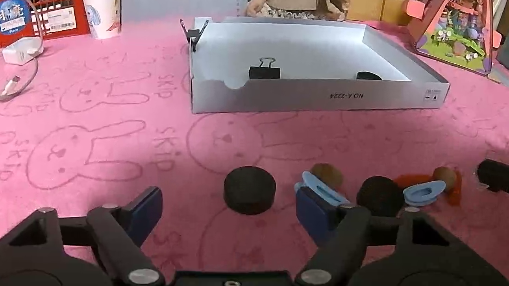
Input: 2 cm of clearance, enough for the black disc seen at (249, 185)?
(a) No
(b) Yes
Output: (a) No
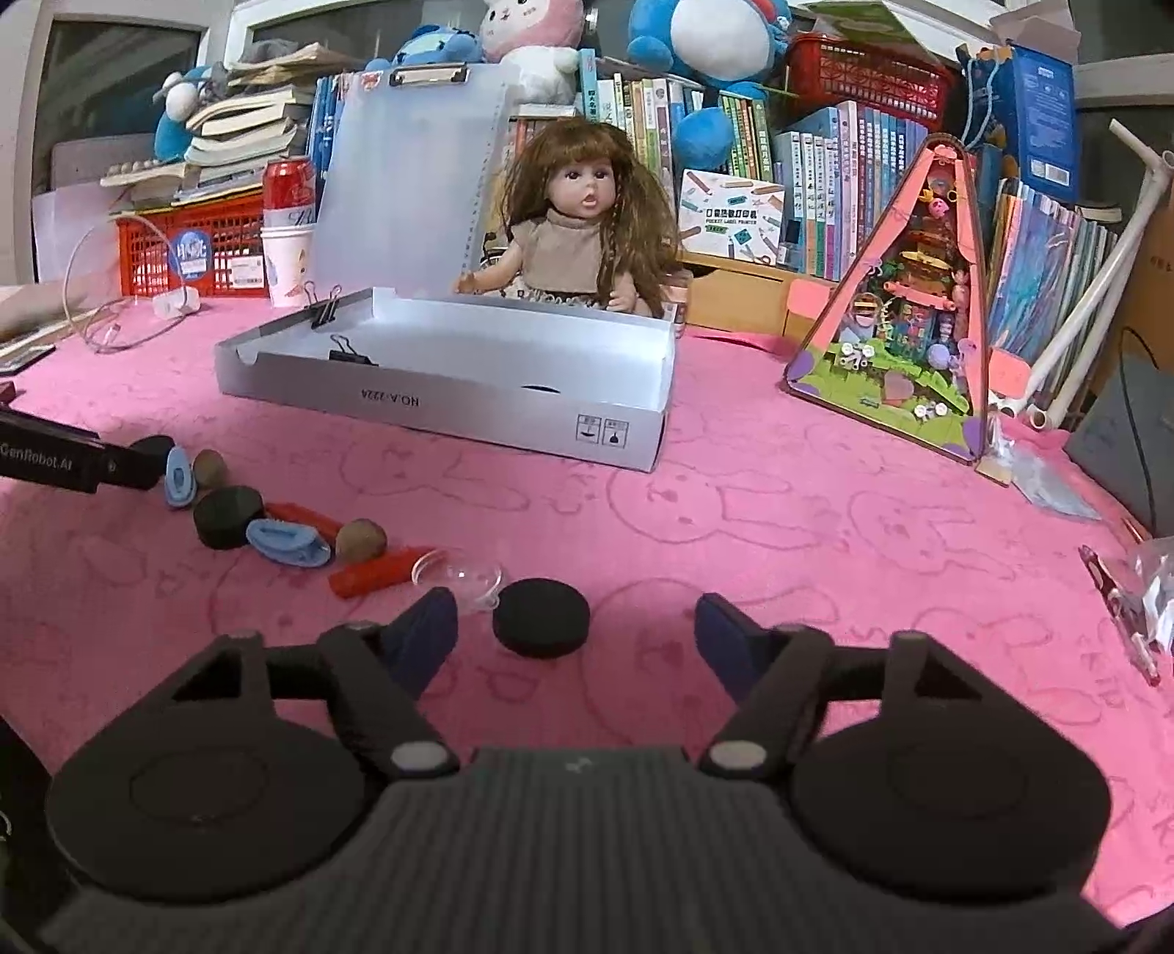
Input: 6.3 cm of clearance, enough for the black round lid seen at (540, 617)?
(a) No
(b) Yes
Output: (b) Yes
